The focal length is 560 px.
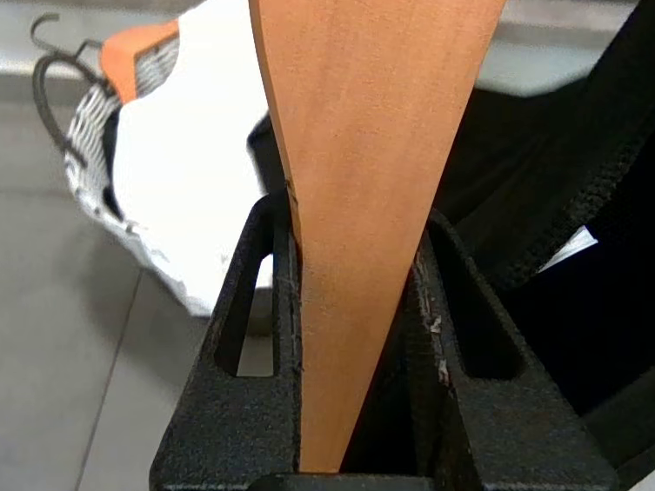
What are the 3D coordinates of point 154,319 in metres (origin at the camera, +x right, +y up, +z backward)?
(-0.258, -0.109, -0.831)

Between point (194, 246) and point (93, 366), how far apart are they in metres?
0.367

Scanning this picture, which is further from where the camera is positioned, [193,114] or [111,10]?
[111,10]

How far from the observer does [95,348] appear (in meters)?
0.794

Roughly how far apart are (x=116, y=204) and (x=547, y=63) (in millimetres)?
810

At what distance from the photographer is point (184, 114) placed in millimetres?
632

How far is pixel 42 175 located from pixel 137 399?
0.479 metres

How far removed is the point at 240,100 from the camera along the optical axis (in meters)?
0.647

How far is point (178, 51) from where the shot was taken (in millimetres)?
697

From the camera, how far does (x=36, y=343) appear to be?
2.593 ft

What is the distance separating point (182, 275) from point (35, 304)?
0.436 meters

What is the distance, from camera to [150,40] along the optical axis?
67.8 centimetres

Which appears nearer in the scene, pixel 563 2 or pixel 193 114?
pixel 193 114

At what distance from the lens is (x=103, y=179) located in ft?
2.054

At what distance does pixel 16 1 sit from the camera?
912 mm

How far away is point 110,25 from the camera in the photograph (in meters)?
0.978

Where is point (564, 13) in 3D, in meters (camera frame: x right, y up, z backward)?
(0.400, 0.392, -0.945)

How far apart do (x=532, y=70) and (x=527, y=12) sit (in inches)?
4.63

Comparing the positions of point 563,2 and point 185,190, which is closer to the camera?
point 185,190

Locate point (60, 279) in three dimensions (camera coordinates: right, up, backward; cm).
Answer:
(-41.5, -5.2, -85.8)

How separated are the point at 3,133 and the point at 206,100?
2.047 feet
